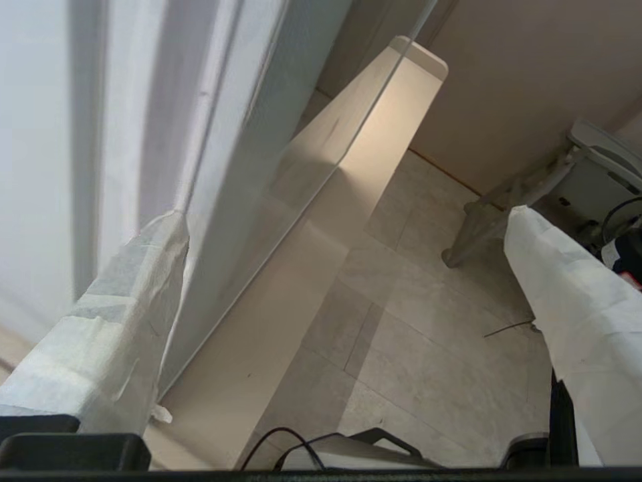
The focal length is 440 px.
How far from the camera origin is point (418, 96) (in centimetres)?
82.0

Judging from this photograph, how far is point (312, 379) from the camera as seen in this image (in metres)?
1.37

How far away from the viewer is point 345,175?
0.57m

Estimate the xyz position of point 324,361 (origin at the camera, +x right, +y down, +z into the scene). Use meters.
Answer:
(0.011, 0.394, 1.425)

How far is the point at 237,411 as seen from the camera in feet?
1.08

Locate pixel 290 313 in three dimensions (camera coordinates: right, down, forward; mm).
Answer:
(-29, 67, 403)

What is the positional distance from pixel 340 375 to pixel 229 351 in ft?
3.71

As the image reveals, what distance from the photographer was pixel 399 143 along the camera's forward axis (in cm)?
68.0

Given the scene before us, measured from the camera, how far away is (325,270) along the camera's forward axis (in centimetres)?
45.4

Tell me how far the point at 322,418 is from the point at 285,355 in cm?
103.2

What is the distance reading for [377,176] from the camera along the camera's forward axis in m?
0.60

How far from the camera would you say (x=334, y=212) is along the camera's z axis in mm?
516

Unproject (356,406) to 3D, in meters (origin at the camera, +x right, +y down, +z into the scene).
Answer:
(0.113, 0.527, 1.387)

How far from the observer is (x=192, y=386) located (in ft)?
1.07
